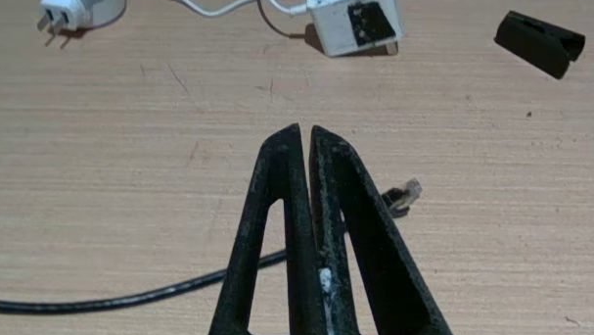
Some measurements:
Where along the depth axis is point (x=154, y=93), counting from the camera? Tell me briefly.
Estimated at 441 millimeters.
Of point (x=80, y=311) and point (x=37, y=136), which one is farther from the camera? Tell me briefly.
It would be point (x=37, y=136).
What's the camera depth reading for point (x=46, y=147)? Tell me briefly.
Looks like 399 millimeters.
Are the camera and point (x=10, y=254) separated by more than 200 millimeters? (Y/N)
Y
